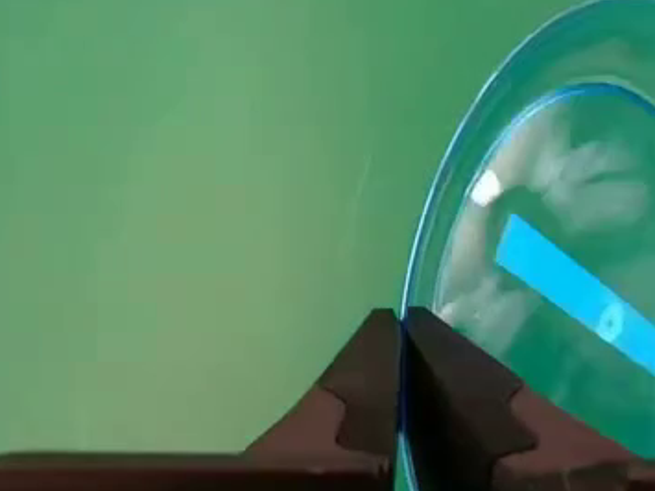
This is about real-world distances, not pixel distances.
Q: Can you measure the spot at pixel column 159, row 192 to the spot at pixel column 76, row 373? No need to be exact.
A: 7 cm
Q: Is the camera closer to the spot at pixel column 76, row 373 than to the spot at pixel column 159, row 192? Answer yes or no.
A: Yes
Q: What's the distance to the spot at pixel column 244, row 368 from the camera position? No need to be exact.
A: 18 cm
Q: So is the spot at pixel column 128, row 191 further from the camera than 40 cm, would you say? Answer yes or no.
A: No
Q: i need the depth for the spot at pixel column 242, row 283
No need to be exact.
A: 20 cm
Q: I need the actual distance from the spot at pixel column 244, row 368 to the spot at pixel column 111, row 202, not the on-screen one. No need to be exact.
A: 7 cm
Q: What's the camera depth reading for the spot at pixel column 382, row 299? No need to be exact.
A: 20 cm
